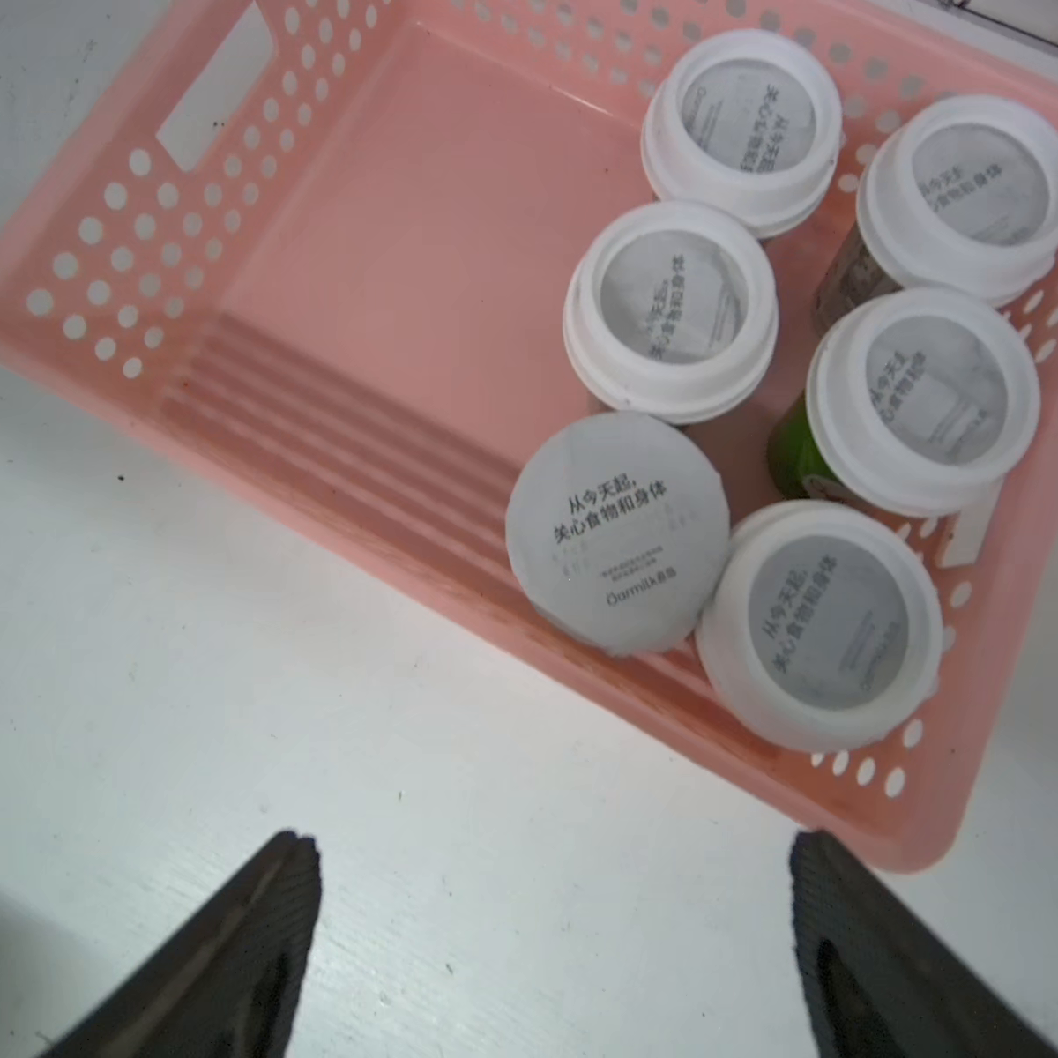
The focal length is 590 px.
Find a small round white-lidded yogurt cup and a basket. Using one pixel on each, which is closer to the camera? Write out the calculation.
Small round white-lidded yogurt cup: at (743, 115), depth ≈ 21.7 cm
Basket: at (297, 302), depth ≈ 28.1 cm
Depths: 21.7 < 28.1
Closer: small round white-lidded yogurt cup
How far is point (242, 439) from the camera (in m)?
0.268
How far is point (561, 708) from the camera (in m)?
0.248
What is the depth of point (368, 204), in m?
0.292
